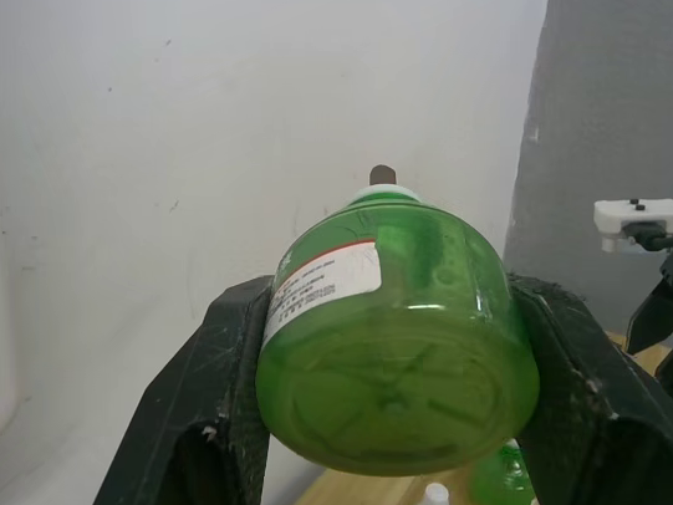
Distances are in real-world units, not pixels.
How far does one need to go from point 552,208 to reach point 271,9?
21.27 inches

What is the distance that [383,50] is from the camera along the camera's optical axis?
0.312 meters

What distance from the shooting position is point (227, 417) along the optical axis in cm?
6.0

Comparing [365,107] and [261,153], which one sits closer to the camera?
[261,153]

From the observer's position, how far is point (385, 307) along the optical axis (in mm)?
63

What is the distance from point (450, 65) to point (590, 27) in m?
0.278

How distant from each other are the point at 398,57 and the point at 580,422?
309 mm

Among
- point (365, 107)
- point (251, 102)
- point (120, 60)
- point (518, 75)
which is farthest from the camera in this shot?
point (518, 75)

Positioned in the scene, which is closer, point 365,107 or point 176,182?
point 176,182

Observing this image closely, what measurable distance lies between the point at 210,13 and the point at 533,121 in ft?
1.741

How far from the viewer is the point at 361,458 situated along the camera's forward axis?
0.077 metres

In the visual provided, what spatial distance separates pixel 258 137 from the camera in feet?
0.751

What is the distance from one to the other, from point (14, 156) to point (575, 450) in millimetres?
158

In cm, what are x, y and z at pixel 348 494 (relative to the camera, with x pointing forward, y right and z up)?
(32.1, 0.8, -15.9)

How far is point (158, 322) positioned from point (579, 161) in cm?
58.8

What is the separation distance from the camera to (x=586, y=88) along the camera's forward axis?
1.928 ft

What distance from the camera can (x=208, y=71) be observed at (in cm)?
19.8

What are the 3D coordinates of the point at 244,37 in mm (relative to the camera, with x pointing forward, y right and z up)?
(211, -40, 92)

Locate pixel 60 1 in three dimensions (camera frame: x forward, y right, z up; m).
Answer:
(0.146, -0.082, 0.075)

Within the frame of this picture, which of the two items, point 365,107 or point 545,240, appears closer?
point 365,107

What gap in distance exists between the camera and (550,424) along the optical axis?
6.9 cm

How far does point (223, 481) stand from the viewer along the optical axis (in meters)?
0.063

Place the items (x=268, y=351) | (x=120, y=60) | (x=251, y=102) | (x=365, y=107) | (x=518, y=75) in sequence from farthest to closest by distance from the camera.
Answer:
(x=518, y=75) → (x=365, y=107) → (x=251, y=102) → (x=120, y=60) → (x=268, y=351)
